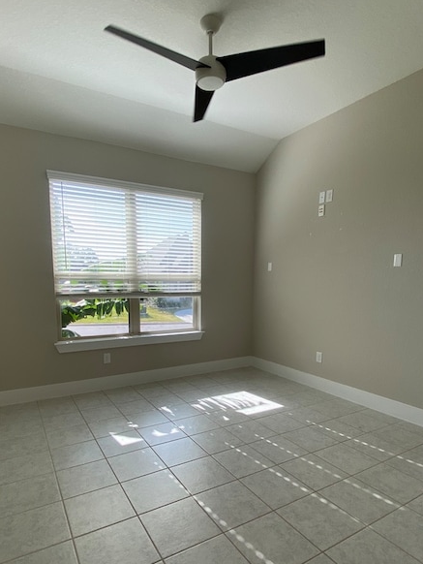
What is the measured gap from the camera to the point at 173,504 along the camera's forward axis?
1770 mm

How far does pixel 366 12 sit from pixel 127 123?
2.23 m

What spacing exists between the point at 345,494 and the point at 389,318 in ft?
5.92

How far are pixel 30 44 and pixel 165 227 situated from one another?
2011 millimetres

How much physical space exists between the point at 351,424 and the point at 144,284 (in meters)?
2.64

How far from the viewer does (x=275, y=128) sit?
4.21 m

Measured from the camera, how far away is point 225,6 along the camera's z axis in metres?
2.41

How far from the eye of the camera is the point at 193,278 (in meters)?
4.41

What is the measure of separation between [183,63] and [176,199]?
205cm

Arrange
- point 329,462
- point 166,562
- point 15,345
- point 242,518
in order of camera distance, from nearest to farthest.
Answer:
point 166,562
point 242,518
point 329,462
point 15,345

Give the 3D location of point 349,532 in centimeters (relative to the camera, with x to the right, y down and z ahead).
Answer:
(70, 126, 158)

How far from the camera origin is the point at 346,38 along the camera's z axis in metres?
2.73

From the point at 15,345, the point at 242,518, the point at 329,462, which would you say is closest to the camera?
the point at 242,518

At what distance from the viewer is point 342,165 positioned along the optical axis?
12.2 feet

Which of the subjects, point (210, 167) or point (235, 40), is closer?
point (235, 40)

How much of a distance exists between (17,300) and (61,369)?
2.74 feet

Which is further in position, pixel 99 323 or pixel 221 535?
pixel 99 323

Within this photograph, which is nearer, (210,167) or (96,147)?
(96,147)

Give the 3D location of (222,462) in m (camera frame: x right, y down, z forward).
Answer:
(0.07, 1.26, 2.22)

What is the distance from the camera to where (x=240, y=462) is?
222 cm

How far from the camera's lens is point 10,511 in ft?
5.53

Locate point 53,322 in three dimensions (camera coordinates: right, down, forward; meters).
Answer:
(-1.67, 0.44, 3.50)

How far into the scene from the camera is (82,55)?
2.84 meters
